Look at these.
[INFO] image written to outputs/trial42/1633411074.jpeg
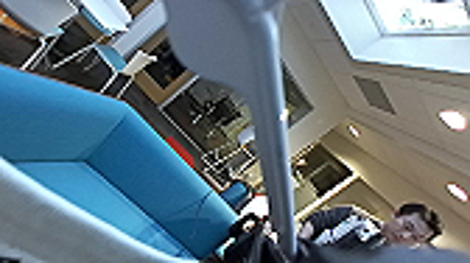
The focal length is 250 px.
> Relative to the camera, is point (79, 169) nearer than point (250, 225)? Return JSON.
{"value": true}
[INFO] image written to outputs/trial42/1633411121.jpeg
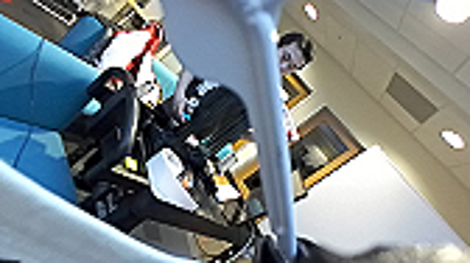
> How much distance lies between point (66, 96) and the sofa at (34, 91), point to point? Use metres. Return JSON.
{"value_m": 0.10}
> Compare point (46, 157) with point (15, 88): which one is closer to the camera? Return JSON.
{"value": "point (15, 88)"}
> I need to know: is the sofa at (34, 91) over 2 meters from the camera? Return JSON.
{"value": false}
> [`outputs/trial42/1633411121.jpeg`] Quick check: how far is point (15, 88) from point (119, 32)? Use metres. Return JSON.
{"value_m": 1.02}
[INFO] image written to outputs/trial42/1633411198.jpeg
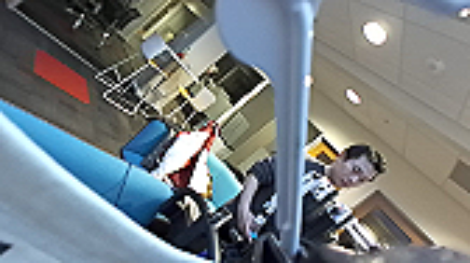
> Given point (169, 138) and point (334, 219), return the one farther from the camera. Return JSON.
{"value": "point (169, 138)"}
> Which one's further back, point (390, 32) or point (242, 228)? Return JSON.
{"value": "point (390, 32)"}
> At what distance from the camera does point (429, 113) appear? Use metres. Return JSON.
{"value_m": 2.38}
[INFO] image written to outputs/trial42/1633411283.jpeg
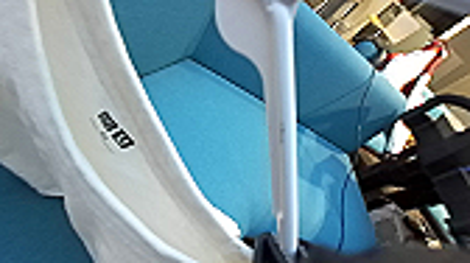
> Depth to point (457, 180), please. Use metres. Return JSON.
{"value_m": 0.74}
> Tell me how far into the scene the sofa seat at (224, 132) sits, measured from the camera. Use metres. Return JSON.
{"value_m": 0.76}
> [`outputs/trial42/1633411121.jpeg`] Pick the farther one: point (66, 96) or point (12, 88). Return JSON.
{"value": "point (66, 96)"}
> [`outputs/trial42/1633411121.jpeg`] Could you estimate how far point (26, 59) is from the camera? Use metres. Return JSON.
{"value_m": 0.83}
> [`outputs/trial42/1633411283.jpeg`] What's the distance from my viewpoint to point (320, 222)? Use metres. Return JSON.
{"value_m": 0.84}
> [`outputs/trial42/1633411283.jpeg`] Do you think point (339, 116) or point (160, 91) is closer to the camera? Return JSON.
{"value": "point (160, 91)"}
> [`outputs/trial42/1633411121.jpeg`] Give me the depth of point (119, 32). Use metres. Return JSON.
{"value_m": 1.72}
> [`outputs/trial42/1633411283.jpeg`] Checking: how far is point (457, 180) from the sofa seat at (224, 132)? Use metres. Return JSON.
{"value_m": 0.70}
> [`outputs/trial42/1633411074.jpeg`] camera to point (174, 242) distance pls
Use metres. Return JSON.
{"value_m": 1.47}
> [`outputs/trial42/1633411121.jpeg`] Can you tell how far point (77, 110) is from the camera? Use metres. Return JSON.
{"value_m": 1.06}
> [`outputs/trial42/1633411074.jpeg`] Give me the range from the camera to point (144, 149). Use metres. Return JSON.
{"value_m": 1.36}
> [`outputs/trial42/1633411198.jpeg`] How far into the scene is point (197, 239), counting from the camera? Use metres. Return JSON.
{"value_m": 0.84}
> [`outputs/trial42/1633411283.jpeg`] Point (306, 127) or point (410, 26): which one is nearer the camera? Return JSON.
{"value": "point (306, 127)"}
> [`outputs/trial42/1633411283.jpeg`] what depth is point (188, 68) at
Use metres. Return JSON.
{"value_m": 0.83}
